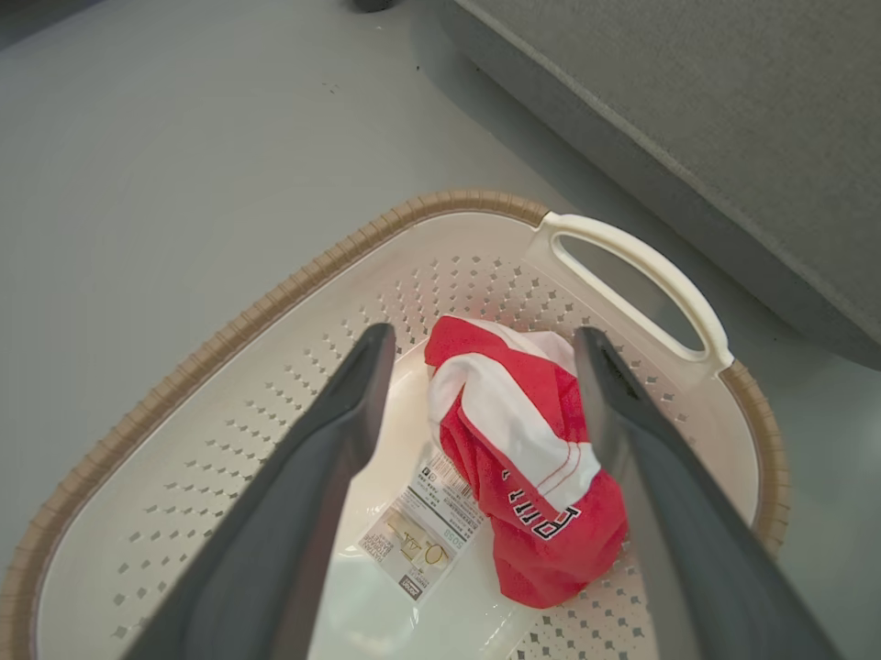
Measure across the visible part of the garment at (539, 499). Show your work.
True size ~ 18.0 cm
Edges: (480, 320), (572, 597)
Apparent size = sqrt((572 - 480)**2 + (597 - 320)**2) = 292 px
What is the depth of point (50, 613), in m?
0.15
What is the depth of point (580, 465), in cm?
22.0
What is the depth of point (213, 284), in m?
0.36
